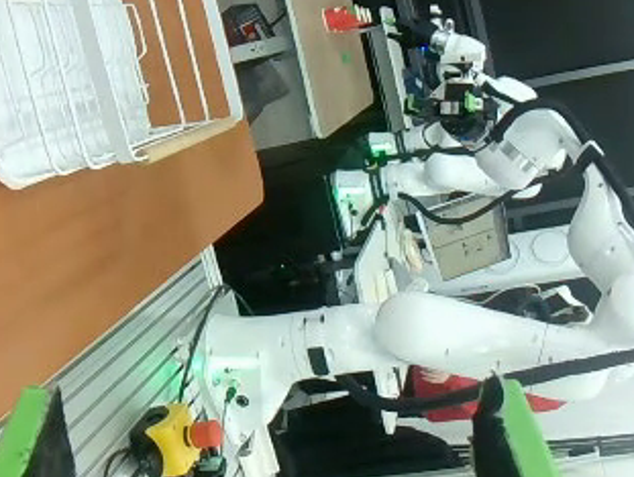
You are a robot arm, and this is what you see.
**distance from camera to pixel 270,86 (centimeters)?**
Roughly 274.5 centimeters from the viewpoint.

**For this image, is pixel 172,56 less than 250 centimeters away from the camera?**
yes

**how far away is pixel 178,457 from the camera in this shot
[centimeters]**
Roughly 89.6 centimeters from the viewpoint.

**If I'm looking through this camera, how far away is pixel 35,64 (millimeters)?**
About 673 millimeters from the camera.

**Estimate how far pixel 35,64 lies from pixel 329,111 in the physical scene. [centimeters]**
160.8 centimeters

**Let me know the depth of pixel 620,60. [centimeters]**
Looks like 460.0 centimeters.

